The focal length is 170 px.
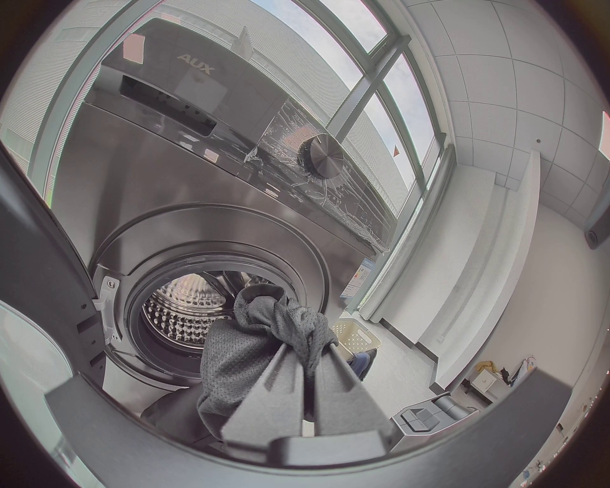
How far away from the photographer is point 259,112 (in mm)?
144

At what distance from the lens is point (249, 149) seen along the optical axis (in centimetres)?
15.6

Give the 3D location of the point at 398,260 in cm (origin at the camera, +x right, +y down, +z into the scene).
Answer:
(118.1, 21.4, 190.7)

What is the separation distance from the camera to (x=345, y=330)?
3.153ft

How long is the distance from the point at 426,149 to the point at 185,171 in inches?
104.80

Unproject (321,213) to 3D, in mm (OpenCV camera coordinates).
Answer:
(24, -45, 245)

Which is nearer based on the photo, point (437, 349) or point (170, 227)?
point (170, 227)

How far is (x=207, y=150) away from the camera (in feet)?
0.46

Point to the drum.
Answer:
[181,312]

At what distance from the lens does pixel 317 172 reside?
0.653 feet

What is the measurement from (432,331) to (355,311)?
1207 millimetres

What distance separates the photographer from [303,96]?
2.766 feet

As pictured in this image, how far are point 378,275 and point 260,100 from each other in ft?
7.17

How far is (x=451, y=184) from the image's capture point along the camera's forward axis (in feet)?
6.11

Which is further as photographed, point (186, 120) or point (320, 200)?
point (320, 200)

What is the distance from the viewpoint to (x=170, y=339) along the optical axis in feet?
0.89

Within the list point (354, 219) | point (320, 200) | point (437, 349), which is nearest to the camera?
point (320, 200)

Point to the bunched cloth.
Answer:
(267, 336)

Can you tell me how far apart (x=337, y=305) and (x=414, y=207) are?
2.09 meters
